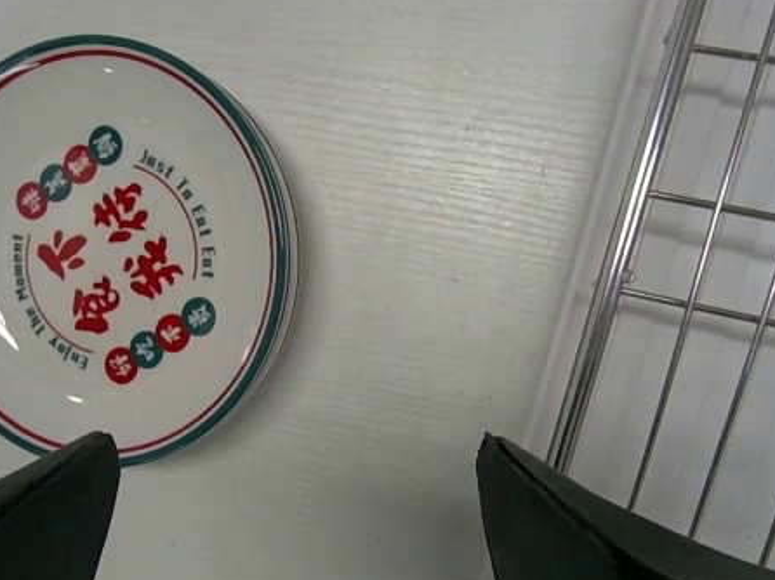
the dish rack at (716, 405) sideways correction (millimeters) = 170 right
the dish rack camera distance (millimeters) = 284
